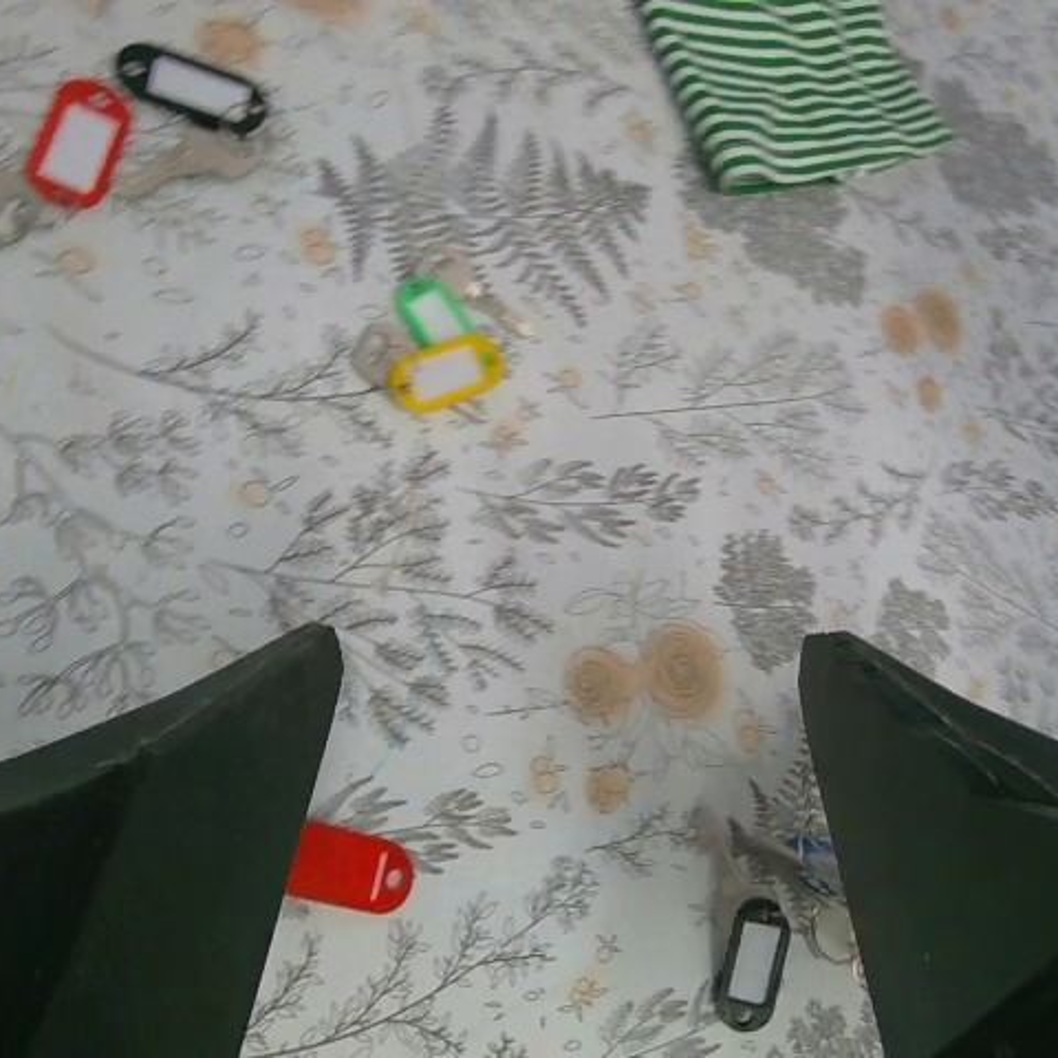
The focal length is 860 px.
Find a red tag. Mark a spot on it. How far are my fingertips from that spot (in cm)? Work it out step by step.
Where the fingertips would meet: pixel (565, 647), depth ~ 14.9 cm
Red tag: pixel (344, 869), depth ~ 25.9 cm
Ahead = object depth - fingertip depth = 25.9 - 14.9 = 11.0 cm
Right of the fingertips ~ -7.0 cm
Down from the fingertips ~ 8.2 cm
Total distance = sqrt(ahead**2 + right**2 + down**2) = sqrt(11.0**2 + (-7.0)**2 + 8.2**2) = 15.4 cm
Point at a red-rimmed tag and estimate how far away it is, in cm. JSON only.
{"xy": [84, 131], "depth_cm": 27.1}
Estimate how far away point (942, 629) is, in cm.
43.8
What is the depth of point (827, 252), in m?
0.457
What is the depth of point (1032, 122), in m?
0.616
